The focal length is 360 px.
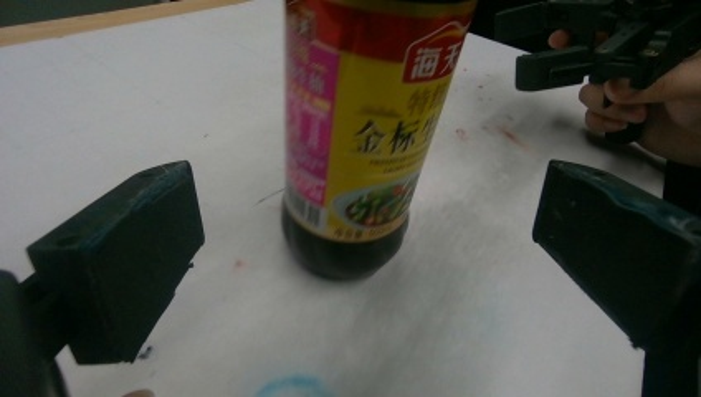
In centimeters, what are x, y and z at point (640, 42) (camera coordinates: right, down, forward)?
(20.2, -10.9, 24.8)

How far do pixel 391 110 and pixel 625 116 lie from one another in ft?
0.87

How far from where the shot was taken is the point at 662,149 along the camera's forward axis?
0.31m

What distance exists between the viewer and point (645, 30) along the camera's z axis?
0.808 ft

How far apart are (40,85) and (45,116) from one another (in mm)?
50

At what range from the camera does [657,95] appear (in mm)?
266

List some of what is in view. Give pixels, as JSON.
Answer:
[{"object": "bottle", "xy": [364, 141]}]

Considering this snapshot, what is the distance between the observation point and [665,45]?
0.24m

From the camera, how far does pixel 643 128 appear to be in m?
0.31

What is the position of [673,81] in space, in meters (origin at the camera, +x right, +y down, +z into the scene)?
(0.233, -0.084, 0.257)

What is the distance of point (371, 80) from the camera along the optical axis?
5.11 inches

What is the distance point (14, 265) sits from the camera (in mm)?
166

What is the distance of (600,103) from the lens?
0.987 feet
